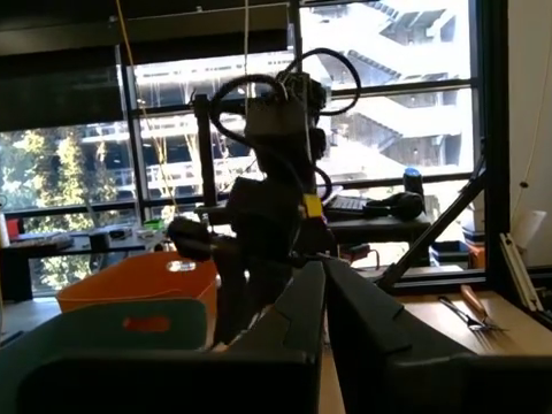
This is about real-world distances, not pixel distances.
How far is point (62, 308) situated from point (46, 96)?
321.6 centimetres

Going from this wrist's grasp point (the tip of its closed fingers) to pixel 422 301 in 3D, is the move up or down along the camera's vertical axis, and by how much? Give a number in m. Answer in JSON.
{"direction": "down", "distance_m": 0.156}

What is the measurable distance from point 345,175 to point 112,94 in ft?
6.72

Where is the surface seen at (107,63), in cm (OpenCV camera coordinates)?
(-136.3, -115.9, 305.2)

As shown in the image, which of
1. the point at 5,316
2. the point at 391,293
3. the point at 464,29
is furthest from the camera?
the point at 464,29

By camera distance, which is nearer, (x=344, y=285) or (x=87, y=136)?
(x=344, y=285)

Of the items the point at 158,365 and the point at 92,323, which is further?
the point at 92,323

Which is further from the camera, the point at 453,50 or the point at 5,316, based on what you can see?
the point at 453,50

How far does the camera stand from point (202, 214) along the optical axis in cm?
131.2

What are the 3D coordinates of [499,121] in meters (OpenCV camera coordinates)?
(0.408, -0.156, 0.663)

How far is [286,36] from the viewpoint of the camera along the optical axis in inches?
117.34

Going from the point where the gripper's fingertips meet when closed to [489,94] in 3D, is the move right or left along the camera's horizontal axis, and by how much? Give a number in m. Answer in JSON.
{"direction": "right", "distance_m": 0.371}

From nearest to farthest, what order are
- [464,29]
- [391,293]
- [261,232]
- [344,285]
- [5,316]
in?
[344,285] → [261,232] → [391,293] → [5,316] → [464,29]

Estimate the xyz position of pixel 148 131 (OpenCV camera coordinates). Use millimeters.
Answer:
(-1073, -636, 3186)

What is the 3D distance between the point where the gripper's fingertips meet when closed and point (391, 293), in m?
0.67

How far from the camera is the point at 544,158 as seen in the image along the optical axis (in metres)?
2.88

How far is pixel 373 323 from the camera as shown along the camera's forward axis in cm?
6.7

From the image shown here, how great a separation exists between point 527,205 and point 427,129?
3.287 ft

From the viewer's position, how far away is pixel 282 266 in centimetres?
34.2

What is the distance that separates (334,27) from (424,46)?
30.41 inches

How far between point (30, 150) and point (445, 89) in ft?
11.67

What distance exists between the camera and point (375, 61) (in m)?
3.07

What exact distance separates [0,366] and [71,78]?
3281 mm

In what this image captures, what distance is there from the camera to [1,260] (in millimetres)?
2083

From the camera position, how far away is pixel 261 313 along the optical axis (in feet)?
1.10

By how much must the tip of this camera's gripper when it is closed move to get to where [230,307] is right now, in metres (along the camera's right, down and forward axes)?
(-0.054, 0.069, 0.222)

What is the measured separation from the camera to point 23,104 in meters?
3.11
